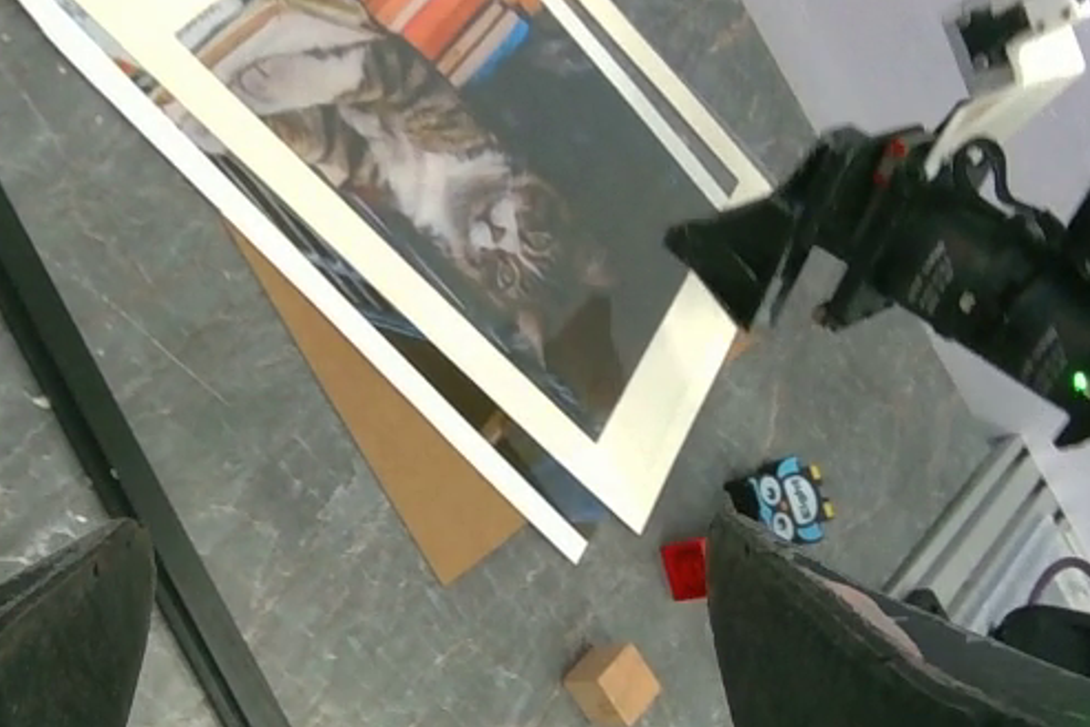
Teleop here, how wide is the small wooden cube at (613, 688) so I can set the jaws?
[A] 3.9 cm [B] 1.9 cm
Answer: [A] 3.9 cm
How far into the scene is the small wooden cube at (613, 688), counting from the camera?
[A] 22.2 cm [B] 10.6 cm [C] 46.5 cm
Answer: [C] 46.5 cm
